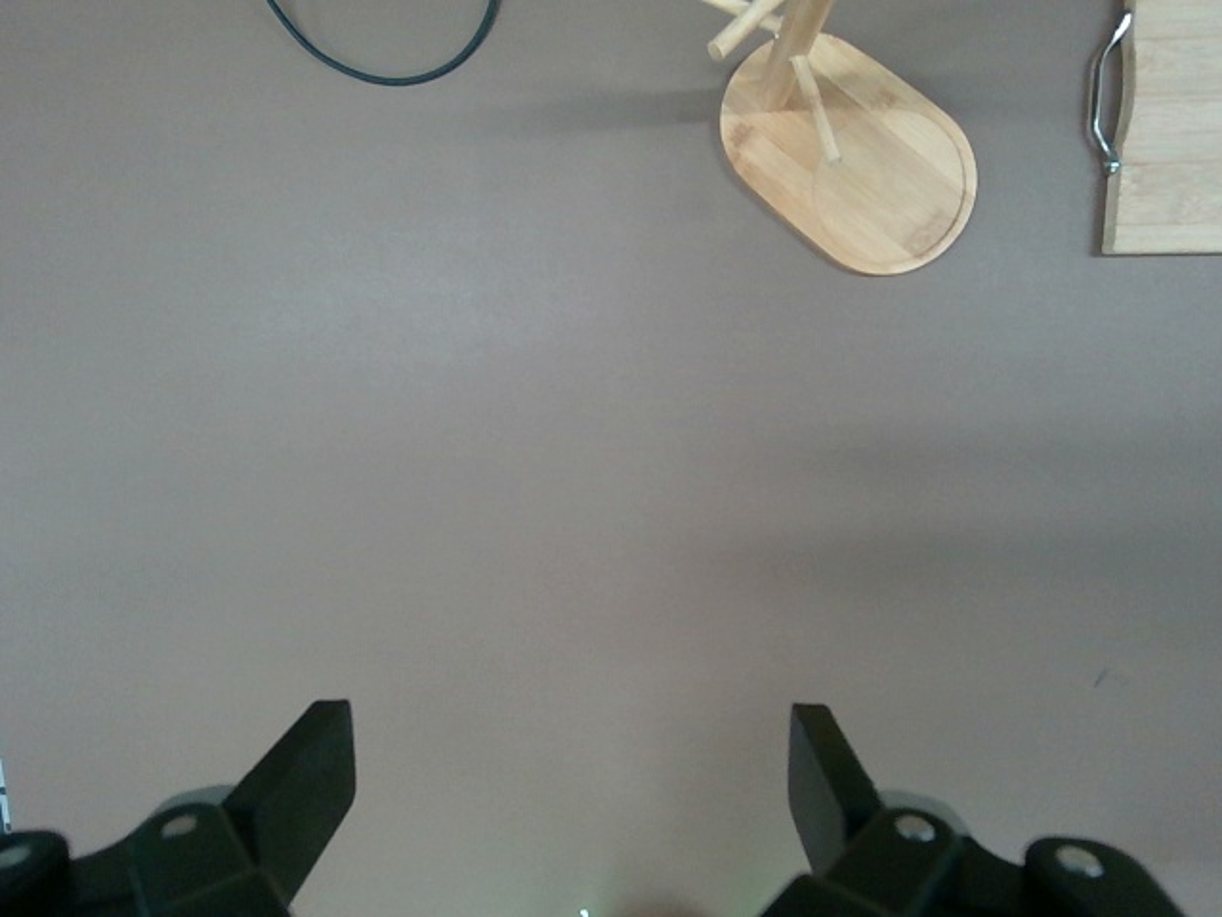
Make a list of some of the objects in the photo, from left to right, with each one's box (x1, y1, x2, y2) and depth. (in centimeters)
wooden mug tree: [705, 0, 978, 275], 58.7 cm
wooden board with handle: [1102, 0, 1222, 254], 56.7 cm

